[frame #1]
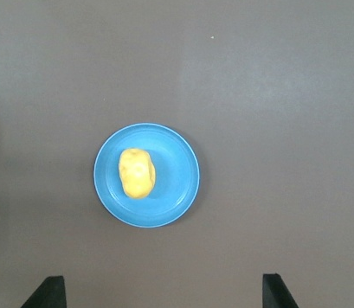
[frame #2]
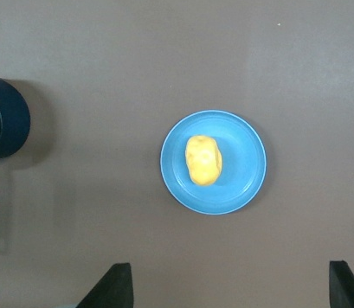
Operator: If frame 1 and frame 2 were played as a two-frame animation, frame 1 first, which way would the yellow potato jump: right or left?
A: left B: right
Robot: B
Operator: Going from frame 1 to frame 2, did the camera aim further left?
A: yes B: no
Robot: A
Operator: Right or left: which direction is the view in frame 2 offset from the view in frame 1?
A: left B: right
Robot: A
